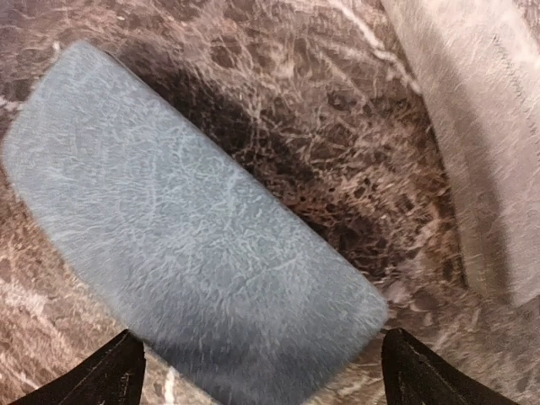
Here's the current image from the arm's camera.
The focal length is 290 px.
I need to center on the grey case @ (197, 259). Shift left or right? Answer: left
Q: Based on the wrist camera image, which vertical direction must the end effector shift to point directly at the grey case? Answer: up
Estimate depth: the grey case. (in cm) Answer: roughly 8.3 cm
